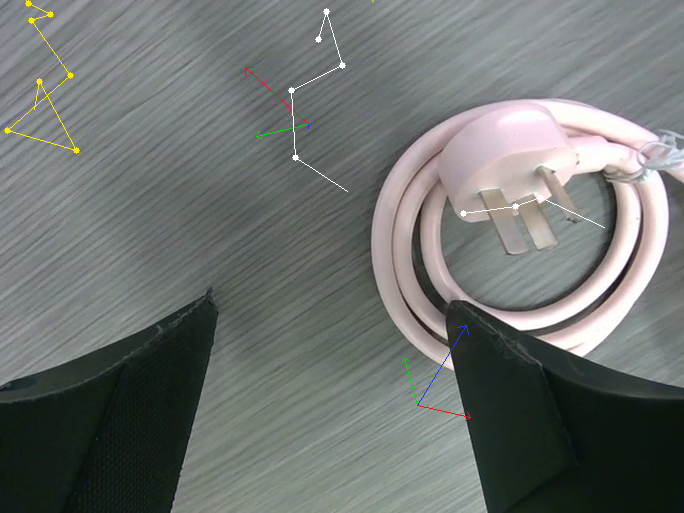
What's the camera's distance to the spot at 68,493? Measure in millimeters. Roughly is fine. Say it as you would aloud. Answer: sixty-nine millimetres
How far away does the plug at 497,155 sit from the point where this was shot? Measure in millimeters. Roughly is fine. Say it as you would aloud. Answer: one hundred ten millimetres
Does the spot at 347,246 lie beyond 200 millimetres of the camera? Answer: no
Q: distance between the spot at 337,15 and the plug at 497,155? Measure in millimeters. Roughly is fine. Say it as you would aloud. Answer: sixty-seven millimetres
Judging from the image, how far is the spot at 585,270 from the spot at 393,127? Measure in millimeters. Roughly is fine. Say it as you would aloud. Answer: eighty-nine millimetres
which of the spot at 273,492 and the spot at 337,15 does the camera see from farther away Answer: the spot at 273,492
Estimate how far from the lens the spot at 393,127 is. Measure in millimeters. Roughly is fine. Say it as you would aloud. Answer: one hundred thirty-nine millimetres
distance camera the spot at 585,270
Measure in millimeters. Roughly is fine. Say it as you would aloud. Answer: one hundred fifty-five millimetres
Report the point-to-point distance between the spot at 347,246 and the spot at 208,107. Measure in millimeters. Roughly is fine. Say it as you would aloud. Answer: sixty-five millimetres
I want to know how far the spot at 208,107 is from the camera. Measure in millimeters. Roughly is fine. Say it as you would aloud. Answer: one hundred thirty-four millimetres
